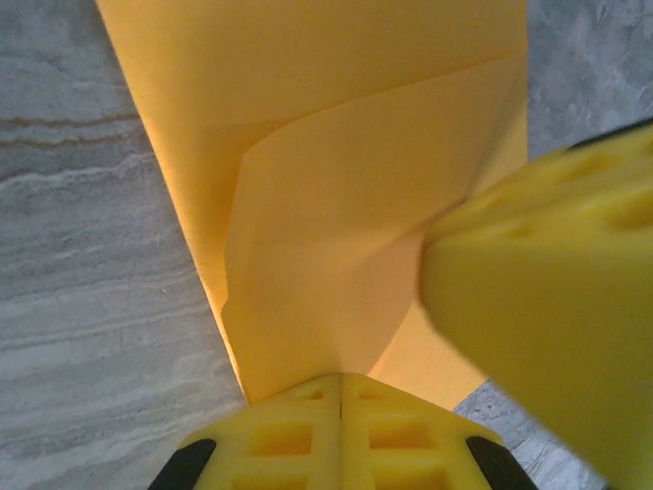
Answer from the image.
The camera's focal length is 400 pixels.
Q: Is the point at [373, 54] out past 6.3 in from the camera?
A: no
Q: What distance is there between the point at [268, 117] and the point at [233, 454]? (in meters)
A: 0.054 m
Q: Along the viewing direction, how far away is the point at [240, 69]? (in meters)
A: 0.063 m
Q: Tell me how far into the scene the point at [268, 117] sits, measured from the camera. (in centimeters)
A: 6.8 cm
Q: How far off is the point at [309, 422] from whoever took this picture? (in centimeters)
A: 7.0 cm
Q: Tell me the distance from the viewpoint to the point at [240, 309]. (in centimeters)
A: 7.3 cm
